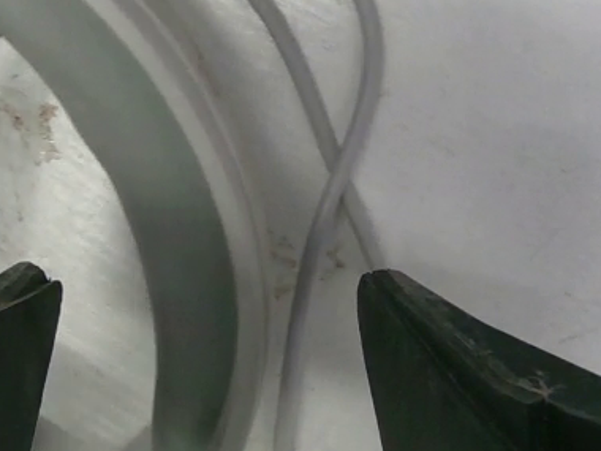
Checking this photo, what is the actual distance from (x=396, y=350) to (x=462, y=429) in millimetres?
29

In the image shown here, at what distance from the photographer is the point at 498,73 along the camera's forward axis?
0.507 feet

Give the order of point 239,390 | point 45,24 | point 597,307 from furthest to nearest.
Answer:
point 597,307 → point 239,390 → point 45,24

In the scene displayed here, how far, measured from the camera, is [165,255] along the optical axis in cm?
13.4

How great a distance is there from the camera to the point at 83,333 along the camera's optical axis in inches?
7.14

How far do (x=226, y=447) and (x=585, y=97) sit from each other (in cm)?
10.9

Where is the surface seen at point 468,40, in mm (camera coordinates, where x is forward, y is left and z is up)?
(153, -36, 40)

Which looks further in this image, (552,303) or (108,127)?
(552,303)

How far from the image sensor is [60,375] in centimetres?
18.6

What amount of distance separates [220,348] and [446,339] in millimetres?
56

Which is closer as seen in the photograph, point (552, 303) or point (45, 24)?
point (45, 24)

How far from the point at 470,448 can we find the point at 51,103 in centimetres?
12.5

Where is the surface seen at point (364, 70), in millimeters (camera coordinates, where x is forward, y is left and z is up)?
(156, -14, 35)

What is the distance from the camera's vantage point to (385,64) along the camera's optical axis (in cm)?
15.6

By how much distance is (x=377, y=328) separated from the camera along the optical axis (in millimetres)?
133

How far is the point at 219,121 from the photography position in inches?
5.16

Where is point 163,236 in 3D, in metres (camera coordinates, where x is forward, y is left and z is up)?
(0.133, 0.027, -0.002)

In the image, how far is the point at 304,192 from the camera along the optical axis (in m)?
0.165

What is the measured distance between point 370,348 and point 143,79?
6.8cm

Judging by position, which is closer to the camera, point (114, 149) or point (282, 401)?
point (114, 149)

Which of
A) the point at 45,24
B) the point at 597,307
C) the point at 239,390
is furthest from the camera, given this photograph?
the point at 597,307

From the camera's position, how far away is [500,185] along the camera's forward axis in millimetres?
162

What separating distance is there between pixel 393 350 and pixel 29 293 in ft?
0.216
